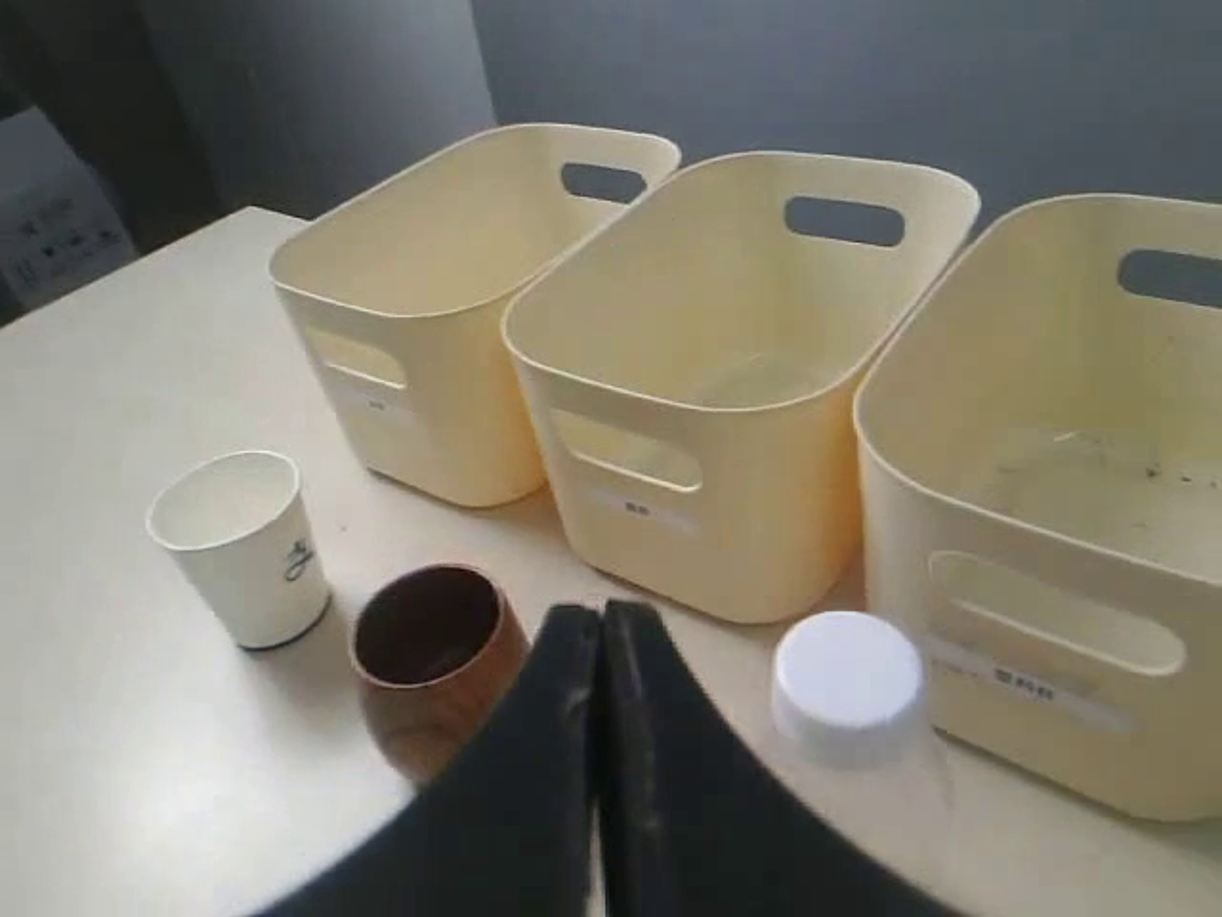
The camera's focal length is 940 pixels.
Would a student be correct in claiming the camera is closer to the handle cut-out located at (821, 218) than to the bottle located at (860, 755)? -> no
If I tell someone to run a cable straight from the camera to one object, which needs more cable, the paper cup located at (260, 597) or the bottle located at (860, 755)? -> the paper cup
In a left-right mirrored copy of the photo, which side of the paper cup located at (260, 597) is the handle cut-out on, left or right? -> left
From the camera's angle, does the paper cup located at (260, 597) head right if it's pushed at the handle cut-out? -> yes
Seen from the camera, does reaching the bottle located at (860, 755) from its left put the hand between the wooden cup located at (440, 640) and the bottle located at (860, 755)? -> yes
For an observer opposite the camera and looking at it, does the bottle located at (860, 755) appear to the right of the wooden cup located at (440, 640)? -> no
